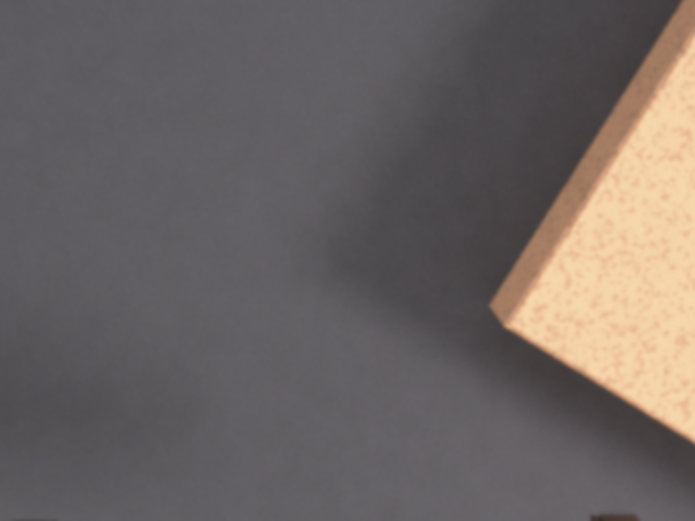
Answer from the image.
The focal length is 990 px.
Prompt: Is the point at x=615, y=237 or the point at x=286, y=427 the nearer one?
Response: point at x=615, y=237

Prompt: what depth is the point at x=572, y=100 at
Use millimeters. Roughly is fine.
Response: 196

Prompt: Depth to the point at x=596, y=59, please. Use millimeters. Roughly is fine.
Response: 195

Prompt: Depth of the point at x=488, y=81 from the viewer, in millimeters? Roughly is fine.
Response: 196

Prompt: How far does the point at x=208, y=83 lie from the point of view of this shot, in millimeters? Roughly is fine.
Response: 198

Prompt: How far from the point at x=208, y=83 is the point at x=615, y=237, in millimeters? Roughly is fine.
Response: 84

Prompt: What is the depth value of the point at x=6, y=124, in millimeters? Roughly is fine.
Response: 200

